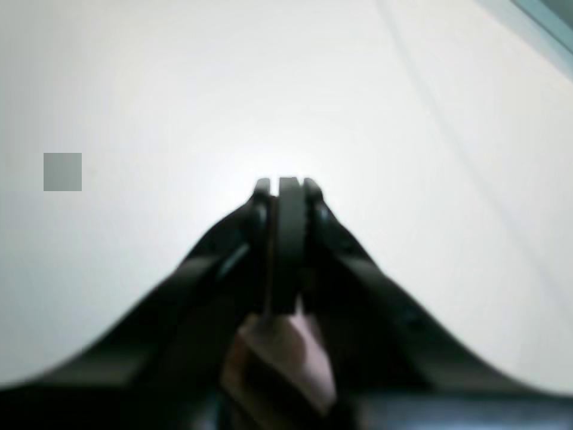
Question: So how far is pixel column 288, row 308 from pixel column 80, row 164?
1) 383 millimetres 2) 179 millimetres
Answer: 2

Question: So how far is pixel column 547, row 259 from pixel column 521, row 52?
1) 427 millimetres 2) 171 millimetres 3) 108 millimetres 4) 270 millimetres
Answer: 4

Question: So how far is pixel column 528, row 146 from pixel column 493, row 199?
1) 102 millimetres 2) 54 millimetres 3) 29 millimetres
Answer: 1

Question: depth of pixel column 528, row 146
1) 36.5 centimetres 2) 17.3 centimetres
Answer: 1

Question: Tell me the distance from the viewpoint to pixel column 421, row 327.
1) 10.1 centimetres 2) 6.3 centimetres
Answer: 2

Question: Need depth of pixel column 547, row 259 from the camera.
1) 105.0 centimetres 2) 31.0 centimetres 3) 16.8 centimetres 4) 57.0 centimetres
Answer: 2

